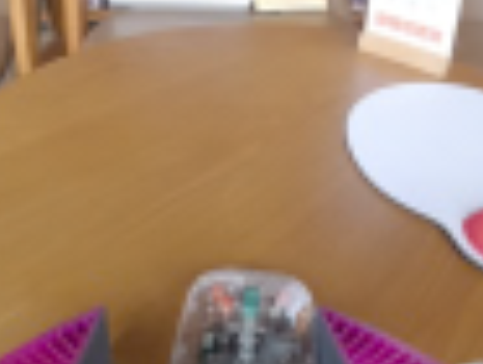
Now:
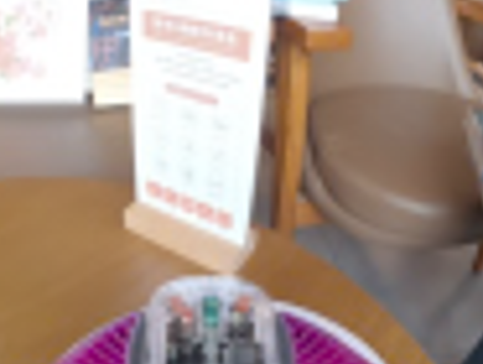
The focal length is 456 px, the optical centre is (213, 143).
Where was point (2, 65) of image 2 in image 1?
out of view
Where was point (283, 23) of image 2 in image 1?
out of view
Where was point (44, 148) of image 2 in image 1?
[224, 34]
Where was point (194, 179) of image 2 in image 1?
[416, 6]
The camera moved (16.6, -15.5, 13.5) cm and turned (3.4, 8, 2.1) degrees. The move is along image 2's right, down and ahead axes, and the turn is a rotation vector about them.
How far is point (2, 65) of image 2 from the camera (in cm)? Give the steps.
Match in image 1: out of view, so can't triangulate
Depth by eye ≈ 78.8 cm
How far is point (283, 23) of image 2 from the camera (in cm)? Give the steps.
Match in image 1: out of view, so can't triangulate
Depth by eye ≈ 64.1 cm
